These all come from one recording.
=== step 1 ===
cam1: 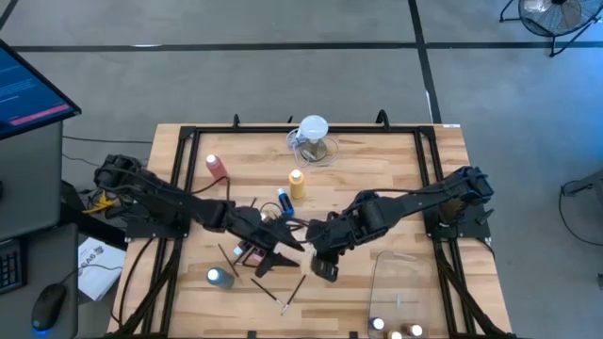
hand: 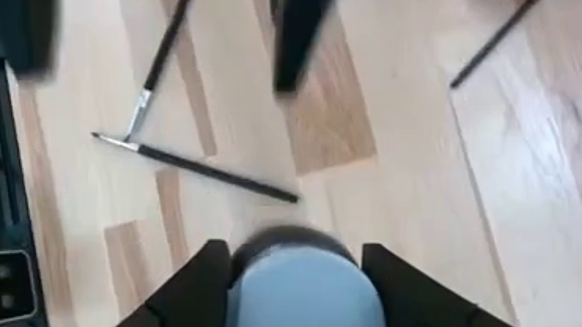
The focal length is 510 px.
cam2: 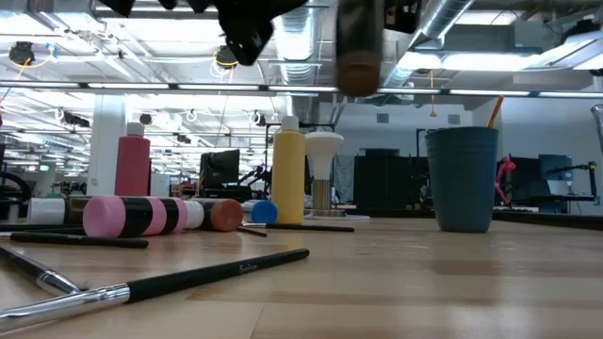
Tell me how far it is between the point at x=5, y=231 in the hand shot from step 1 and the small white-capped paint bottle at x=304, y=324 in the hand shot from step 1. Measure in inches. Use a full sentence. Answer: Between the point at x=5, y=231 in the hand shot from step 1 and the small white-capped paint bottle at x=304, y=324 in the hand shot from step 1, the distance is 12 inches.
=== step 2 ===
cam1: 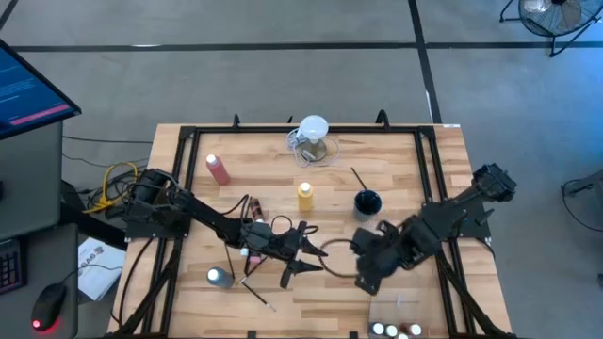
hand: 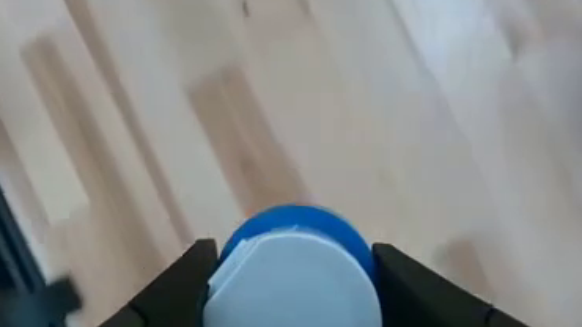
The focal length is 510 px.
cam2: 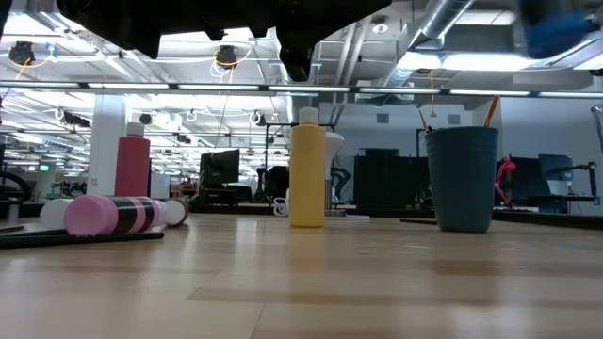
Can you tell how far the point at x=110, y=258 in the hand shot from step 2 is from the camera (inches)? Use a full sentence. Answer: The distance from the camera to the point at x=110, y=258 in the hand shot from step 2 is 13 inches.
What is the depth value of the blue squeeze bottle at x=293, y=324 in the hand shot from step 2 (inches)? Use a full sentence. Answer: The distance between the lens and the blue squeeze bottle at x=293, y=324 in the hand shot from step 2 is 3 inches.
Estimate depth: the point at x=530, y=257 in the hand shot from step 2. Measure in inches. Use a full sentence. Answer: From the lens, the point at x=530, y=257 in the hand shot from step 2 is about 12 inches away.
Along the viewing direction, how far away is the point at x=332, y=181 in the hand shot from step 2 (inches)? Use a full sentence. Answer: The distance between the lens and the point at x=332, y=181 in the hand shot from step 2 is 12 inches.
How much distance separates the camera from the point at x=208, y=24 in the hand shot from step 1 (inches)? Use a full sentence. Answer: The point at x=208, y=24 in the hand shot from step 1 appears at a camera distance of 12 inches.
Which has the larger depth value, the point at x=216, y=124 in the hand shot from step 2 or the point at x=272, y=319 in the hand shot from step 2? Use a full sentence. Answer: Ranking the point at x=216, y=124 in the hand shot from step 2 and the point at x=272, y=319 in the hand shot from step 2 by depth, the farther comes out as the point at x=216, y=124 in the hand shot from step 2.
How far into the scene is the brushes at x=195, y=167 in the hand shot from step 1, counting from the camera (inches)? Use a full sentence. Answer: Relative to the camera, the brushes at x=195, y=167 in the hand shot from step 1 sits at a depth of 12 inches.
